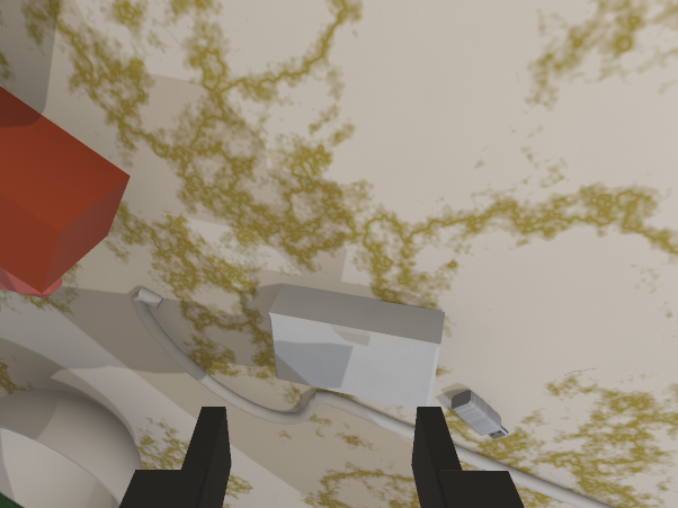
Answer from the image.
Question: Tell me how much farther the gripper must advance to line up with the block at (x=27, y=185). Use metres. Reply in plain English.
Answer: The axial distance from the jaws to the block at (x=27, y=185) is 0.05 m.

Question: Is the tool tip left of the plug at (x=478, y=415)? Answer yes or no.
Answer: yes

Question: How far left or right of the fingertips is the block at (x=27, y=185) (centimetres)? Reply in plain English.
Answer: The off-center distance of the block at (x=27, y=185) from the gripper centerline is 10 cm left.

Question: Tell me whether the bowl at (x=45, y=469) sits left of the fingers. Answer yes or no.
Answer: yes

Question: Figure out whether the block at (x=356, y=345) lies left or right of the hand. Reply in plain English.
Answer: Compared with the jaws, the block at (x=356, y=345) is off to the right.

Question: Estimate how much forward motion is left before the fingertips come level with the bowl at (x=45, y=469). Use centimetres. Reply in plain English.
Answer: Moving straight along its axis, the tool tip reaches the level of the bowl at (x=45, y=469) after 14 cm.

